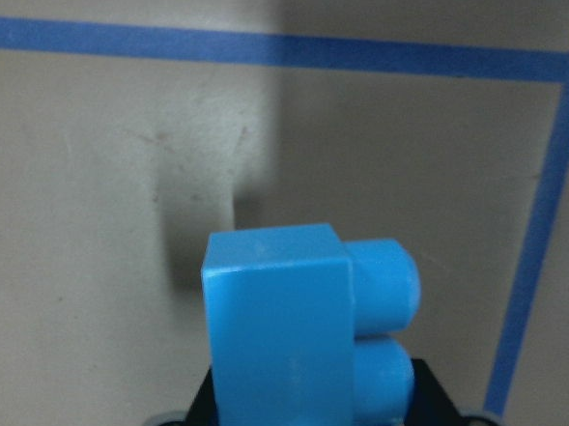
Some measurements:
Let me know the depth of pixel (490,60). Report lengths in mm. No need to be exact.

The camera is 163 millimeters from pixel (490,60).

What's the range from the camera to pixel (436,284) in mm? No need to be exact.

I'd say 187 millimeters.

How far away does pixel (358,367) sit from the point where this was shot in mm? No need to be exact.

132 millimeters, roughly.

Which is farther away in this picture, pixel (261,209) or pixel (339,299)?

That's pixel (261,209).

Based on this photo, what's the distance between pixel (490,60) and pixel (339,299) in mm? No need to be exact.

Somewhere around 109 millimeters.

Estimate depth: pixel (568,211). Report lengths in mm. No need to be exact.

It's roughly 180 millimeters from the lens.

